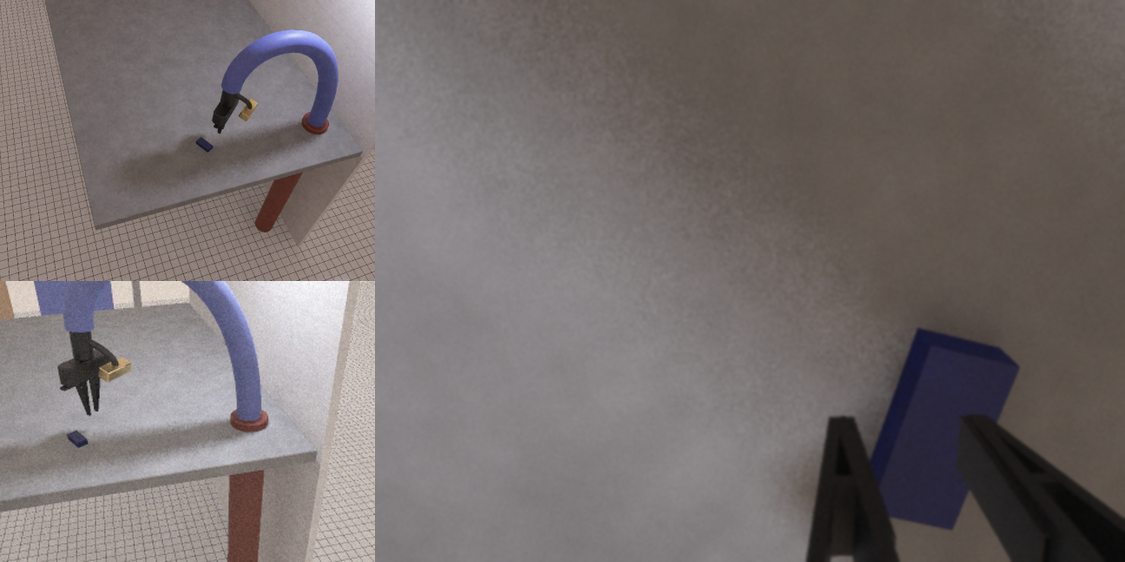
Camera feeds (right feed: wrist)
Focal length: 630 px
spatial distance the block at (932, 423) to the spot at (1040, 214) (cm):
6
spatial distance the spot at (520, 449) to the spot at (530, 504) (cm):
2
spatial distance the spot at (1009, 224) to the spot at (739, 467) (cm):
10
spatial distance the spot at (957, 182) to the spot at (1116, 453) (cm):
10
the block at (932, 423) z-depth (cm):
17
